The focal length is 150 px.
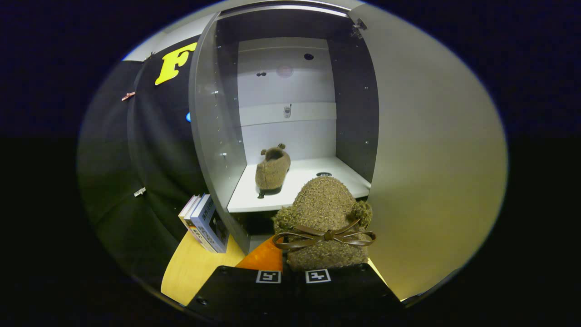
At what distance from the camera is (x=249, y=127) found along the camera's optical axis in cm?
49.0

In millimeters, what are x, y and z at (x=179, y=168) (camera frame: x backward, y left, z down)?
(-572, 561, -4)

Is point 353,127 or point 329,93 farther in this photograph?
point 329,93

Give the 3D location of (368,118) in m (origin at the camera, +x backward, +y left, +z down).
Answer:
(-0.315, -0.185, -0.145)

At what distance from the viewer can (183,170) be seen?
583 millimetres

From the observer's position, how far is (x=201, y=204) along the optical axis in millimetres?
399

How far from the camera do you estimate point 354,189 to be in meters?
0.335

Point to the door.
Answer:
(430,159)

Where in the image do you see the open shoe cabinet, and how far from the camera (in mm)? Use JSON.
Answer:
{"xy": [290, 113], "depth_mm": 487}

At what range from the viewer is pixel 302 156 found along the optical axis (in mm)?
563

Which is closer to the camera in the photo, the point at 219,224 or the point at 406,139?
the point at 406,139

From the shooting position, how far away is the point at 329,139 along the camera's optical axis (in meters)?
0.543

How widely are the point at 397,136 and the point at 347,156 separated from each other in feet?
0.864

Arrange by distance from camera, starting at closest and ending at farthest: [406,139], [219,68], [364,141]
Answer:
[406,139]
[219,68]
[364,141]

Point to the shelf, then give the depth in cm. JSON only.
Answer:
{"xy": [302, 175], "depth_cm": 42.5}

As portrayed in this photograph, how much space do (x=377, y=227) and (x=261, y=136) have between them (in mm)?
484

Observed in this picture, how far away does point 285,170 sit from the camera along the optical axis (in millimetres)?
370

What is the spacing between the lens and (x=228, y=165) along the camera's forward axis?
335 mm

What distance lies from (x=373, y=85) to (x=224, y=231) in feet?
2.375

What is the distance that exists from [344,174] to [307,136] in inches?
8.45
